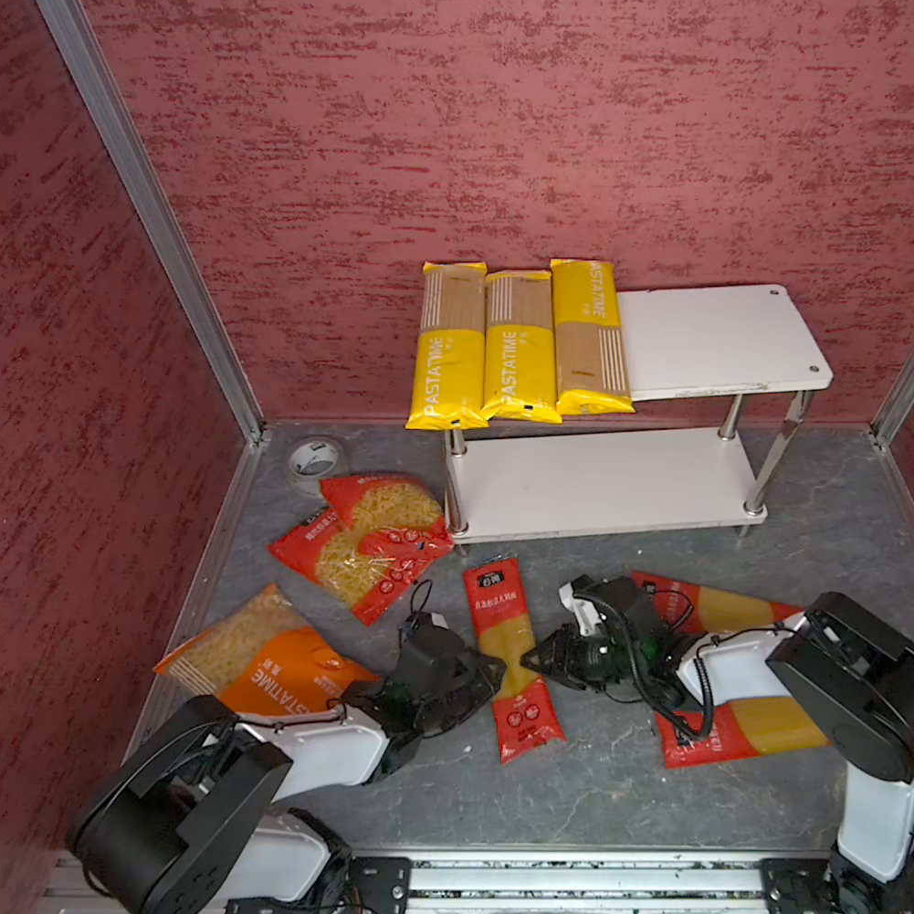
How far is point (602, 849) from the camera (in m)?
0.797
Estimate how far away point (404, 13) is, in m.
0.755
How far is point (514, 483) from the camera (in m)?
1.063
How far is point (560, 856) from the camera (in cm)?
79.7
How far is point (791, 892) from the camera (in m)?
0.751
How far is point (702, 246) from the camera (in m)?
0.978
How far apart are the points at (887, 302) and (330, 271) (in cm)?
88.5
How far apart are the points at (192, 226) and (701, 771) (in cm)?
104.2
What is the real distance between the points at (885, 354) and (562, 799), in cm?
90.4
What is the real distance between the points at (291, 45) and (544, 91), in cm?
30.2
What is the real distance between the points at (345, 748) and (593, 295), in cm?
61.4
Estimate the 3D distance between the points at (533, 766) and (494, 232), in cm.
74.1
